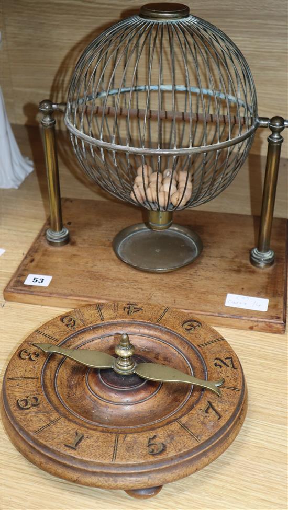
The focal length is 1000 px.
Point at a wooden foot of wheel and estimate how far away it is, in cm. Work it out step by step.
Position in the image: (144, 492)
Endpoints: (126, 493), (160, 490)
Size in the image = √((160 − 126)² + (493 − 490)²) = 34 px
Real size ≈ 3.4 cm
Depth = focal length × real size ÷ size in the image = 1000 × 3.4 ÷ 34 = 100.0 cm
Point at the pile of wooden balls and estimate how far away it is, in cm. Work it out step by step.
Position in the image: (162, 186)
Endpoints: (133, 184), (191, 189)
Size in the image = √((191 − 133)² + (189 − 184)²) = 58 px
Real size ≈ 7.4 cm
Depth = focal length × real size ÷ size in the image = 1000 × 7.4 ÷ 58 = 127.6 cm
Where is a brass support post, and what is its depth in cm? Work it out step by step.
Position in the image: (53, 177)
Endpoints: (45, 99), (58, 245)
Size in the image = √((58 − 45)² + (245 − 99)²) = 147 px
Real size ≈ 19.6 cm
Depth = focal length × real size ÷ size in the image = 1000 × 19.6 ÷ 147 = 133.3 cm
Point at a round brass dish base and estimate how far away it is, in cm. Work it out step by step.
Position in the image: (157, 247)
Endpoints: (113, 246), (201, 248)
Size in the image = √((201 − 113)² + (248 − 246)²) = 88 px
Real size ≈ 11.9 cm
Depth = focal length × real size ÷ size in the image = 1000 × 11.9 ÷ 88 = 135.2 cm
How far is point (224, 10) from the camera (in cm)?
154.7
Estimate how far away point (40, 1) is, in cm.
163.6
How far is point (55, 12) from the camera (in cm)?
164.3
